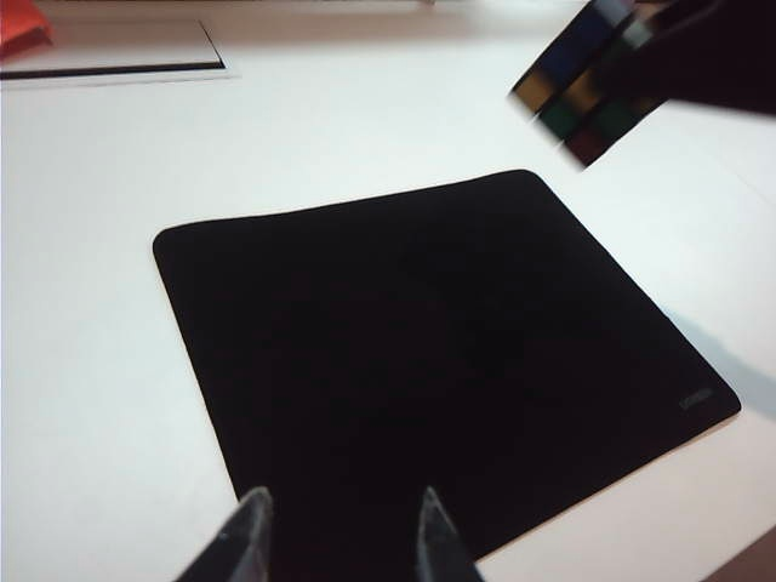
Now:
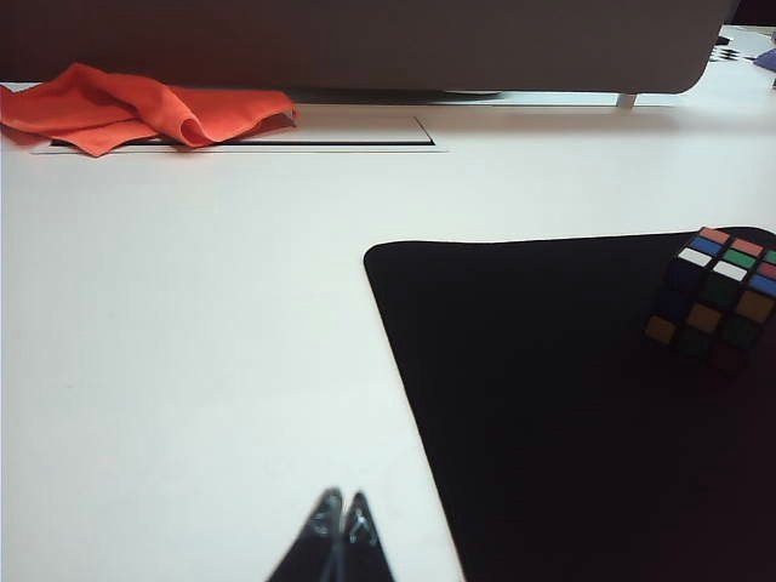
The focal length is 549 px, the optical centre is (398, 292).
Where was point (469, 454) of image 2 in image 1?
[264, 464]
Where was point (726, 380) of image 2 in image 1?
[475, 346]
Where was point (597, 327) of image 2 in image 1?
[379, 306]
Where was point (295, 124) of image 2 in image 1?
[51, 41]
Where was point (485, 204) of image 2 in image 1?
[281, 157]
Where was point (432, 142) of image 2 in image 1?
[221, 63]
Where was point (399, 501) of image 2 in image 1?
[203, 524]
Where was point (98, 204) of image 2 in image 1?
out of view
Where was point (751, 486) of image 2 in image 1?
[479, 446]
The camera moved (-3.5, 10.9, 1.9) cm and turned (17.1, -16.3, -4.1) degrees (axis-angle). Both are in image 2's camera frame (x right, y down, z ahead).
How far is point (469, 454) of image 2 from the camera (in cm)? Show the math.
Match in image 1: (264, 464)
Lens distortion: small
Without the rotation = (264, 464) rotated by (-17.1, 16.3, 4.1) degrees = (396, 654)
Parallax in y = 654 - 454 = 200 px
Pixels from centre = 654 - 292 = 362 px
Depth = (focal length * move down - pixels from centre * move ahead) / parallax = (549 * 10.9 - 362 * 1.9) / 200 = (5984.1 - 687.8) / 200 = 5296.3 / 200 = 26.5 cm
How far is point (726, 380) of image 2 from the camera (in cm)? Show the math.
Match in image 1: (475, 346)
Lens distortion: small
Without the rotation = (475, 346) rotated by (-17.1, 16.3, 4.1) degrees = (650, 549)
Parallax in y = 549 - 380 = 169 px
Pixels from centre = 549 - 292 = 257 px
Depth = (focal length * move down - pixels from centre * move ahead) / parallax = (549 * 10.9 - 257 * 1.9) / 169 = (5984.1 - 488.3) / 169 = 5495.8 / 169 = 32.5 cm
